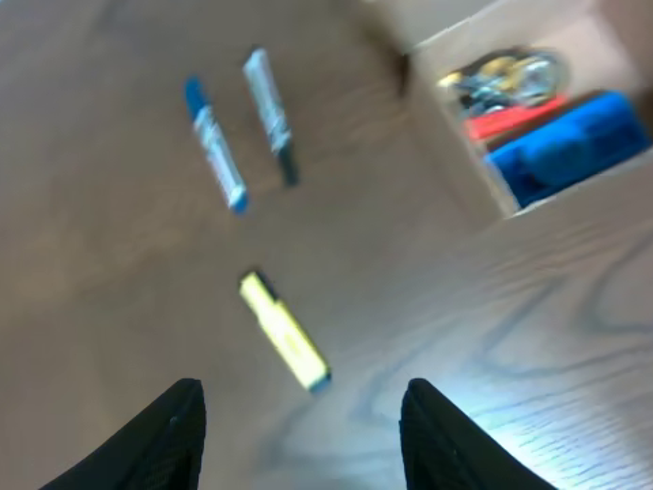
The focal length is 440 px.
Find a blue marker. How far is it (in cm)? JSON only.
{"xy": [215, 143], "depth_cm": 43.0}
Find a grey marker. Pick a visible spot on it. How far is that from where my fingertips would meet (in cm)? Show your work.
Where the fingertips would meet: pixel (294, 402), depth ≈ 9.5 cm
Grey marker: pixel (270, 116), depth ≈ 42.7 cm
Ahead = object depth − fingertip depth = 42.7 − 9.5 = 33.2 cm
Right of the fingertips ≈ -2.7 cm
Down from the fingertips ≈ -15.9 cm
Straight-line distance = √(ahead² + right² + down²) = √(33.2² + (-2.7)² + (-15.9)²) = 36.9 cm
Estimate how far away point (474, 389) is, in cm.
37.8
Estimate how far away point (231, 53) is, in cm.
44.0
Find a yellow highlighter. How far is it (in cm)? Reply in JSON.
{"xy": [283, 331], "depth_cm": 39.4}
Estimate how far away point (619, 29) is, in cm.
37.6
